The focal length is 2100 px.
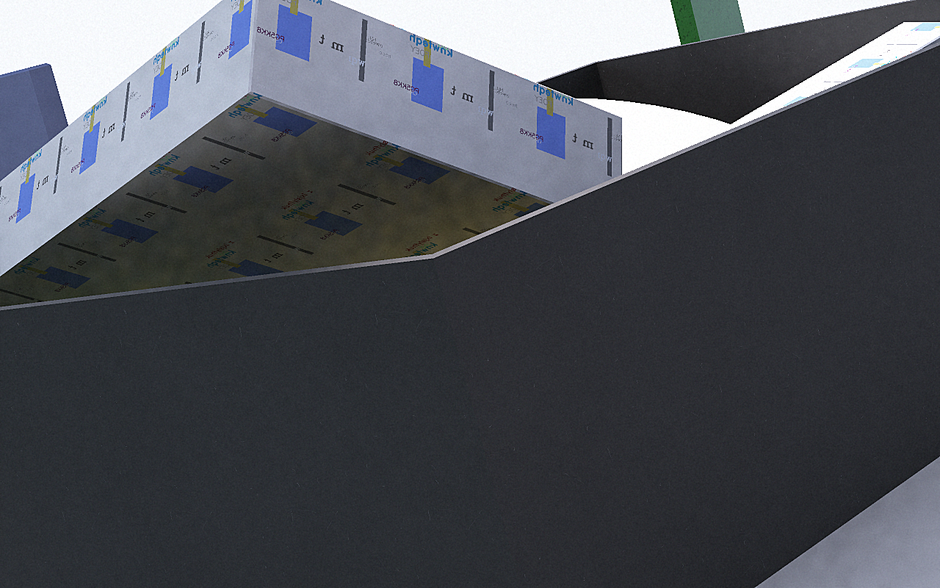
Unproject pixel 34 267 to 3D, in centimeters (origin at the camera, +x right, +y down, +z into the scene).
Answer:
(-19.9, -1.2, 96.0)

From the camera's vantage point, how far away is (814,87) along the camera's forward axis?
112.8cm

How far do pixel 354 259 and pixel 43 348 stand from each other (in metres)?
0.150

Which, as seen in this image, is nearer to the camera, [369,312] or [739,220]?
[369,312]

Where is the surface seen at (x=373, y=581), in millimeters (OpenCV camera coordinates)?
(-35, 105, 772)

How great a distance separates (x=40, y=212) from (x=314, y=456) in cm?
24.5

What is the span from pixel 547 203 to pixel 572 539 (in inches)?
7.37

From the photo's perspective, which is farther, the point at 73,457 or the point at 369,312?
the point at 73,457

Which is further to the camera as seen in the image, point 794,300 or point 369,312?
point 794,300

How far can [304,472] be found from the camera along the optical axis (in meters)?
0.779

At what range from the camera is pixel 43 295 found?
98.9 centimetres

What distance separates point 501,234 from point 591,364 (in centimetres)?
6.4

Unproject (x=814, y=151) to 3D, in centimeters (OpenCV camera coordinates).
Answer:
(14.3, -5.9, 87.2)

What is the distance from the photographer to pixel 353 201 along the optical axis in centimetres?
88.7

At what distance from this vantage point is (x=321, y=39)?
83.5cm

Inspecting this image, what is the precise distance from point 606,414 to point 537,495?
0.048m

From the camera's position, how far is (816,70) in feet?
4.214

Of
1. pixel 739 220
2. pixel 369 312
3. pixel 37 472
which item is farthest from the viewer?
pixel 37 472

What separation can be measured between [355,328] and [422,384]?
3.3cm

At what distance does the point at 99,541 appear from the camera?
2.882 ft

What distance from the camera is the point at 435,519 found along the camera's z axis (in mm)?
740

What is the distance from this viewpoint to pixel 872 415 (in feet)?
2.918

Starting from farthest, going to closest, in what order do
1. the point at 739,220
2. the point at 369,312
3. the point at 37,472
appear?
1. the point at 37,472
2. the point at 739,220
3. the point at 369,312
